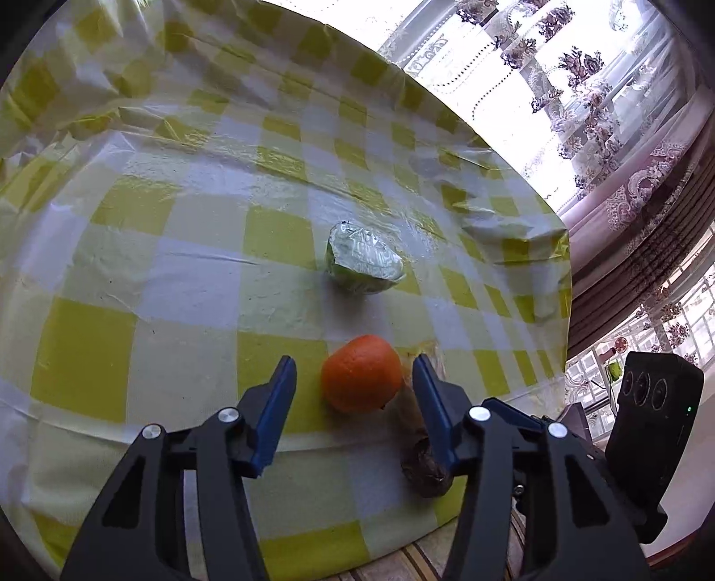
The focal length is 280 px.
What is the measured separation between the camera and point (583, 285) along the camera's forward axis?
929 mm

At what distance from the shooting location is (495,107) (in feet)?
1.745

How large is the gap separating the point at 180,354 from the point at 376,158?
0.407 meters

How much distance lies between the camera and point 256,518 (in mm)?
88

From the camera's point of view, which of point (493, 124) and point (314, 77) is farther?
point (493, 124)

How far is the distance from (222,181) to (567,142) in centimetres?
108.4

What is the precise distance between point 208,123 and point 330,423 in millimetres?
312

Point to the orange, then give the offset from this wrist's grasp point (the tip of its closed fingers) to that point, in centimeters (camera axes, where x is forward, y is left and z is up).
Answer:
[362, 373], offset (-0.6, -0.3, -0.2)

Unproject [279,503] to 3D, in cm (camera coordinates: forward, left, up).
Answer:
(9.8, 3.6, -9.9)

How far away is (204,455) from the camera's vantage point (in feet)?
0.186

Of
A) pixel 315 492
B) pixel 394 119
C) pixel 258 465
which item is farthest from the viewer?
pixel 394 119

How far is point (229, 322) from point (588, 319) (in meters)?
1.848

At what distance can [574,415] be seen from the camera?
0.431m

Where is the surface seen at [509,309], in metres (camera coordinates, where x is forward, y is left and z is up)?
(0.404, -0.252, -0.025)

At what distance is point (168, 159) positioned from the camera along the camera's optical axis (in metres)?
0.170

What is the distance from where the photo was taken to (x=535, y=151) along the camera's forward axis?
678mm

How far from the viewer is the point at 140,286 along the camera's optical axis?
0.116 m
